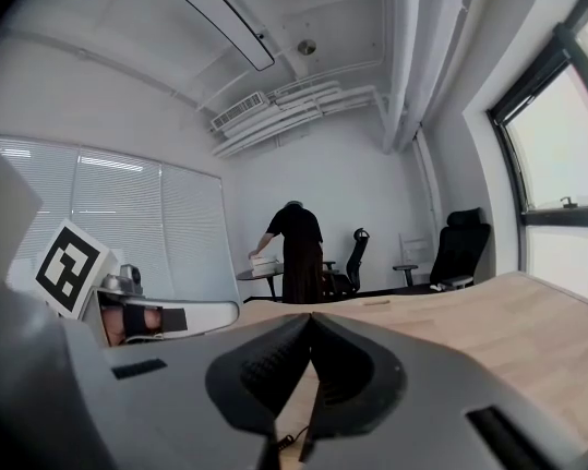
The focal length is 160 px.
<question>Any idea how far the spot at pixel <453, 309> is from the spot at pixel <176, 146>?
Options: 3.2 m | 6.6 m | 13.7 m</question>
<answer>3.2 m</answer>
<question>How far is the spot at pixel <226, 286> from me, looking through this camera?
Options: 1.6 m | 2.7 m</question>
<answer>2.7 m</answer>
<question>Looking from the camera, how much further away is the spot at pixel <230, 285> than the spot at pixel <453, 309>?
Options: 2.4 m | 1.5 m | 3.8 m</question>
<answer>2.4 m</answer>
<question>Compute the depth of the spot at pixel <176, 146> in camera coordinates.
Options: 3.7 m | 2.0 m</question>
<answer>2.0 m</answer>
